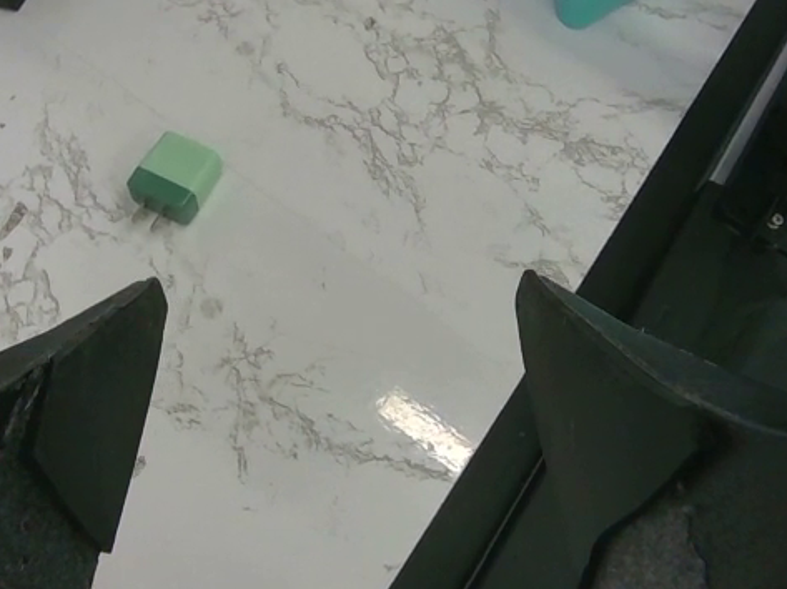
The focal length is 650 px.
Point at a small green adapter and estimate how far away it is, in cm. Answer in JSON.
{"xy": [172, 183], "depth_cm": 38.6}
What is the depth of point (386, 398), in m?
0.369
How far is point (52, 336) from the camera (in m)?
0.108
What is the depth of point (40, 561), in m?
0.092
